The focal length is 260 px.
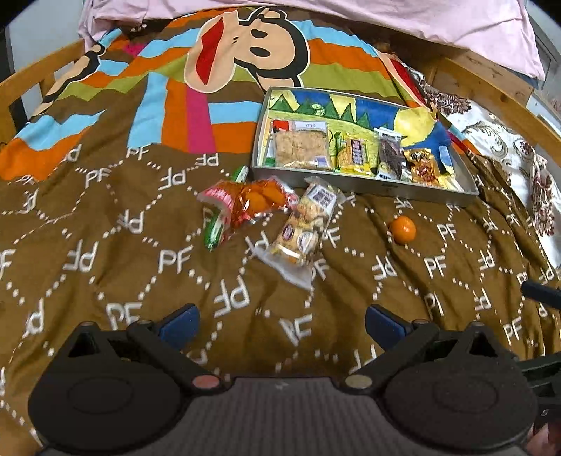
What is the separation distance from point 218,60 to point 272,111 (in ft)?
0.560

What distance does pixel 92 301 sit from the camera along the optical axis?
0.169 meters

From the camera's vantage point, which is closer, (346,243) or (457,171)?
(346,243)

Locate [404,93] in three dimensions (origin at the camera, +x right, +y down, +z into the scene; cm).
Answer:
(29.4, -36.5, 50.6)

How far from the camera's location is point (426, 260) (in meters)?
0.281

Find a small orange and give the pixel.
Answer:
(403, 230)

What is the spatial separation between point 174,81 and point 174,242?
0.346 meters

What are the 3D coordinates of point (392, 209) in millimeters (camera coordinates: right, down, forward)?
(147, -47, 327)

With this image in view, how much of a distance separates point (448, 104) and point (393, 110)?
0.747 feet

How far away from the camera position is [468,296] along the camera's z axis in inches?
9.79

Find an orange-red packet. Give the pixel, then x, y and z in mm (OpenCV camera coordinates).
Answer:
(255, 200), at (-29, -47, 273)

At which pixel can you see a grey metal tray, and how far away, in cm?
(350, 182), 32.9 cm

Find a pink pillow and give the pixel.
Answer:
(350,13)

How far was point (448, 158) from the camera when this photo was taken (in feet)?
1.299

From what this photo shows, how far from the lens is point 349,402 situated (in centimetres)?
5.3

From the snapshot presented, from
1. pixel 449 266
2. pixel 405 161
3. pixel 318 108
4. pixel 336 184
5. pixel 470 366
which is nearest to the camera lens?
pixel 470 366

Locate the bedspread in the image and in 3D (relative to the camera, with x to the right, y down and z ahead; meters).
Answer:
[140, 263], at (-0.129, 0.017, 0.208)

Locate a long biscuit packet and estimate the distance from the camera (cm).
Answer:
[303,230], 24.6 cm

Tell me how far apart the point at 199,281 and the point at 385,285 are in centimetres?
18.2

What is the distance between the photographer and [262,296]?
215 mm

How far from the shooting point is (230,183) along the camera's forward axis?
261 mm

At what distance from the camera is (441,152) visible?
0.406 meters

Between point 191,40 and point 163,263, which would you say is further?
point 191,40
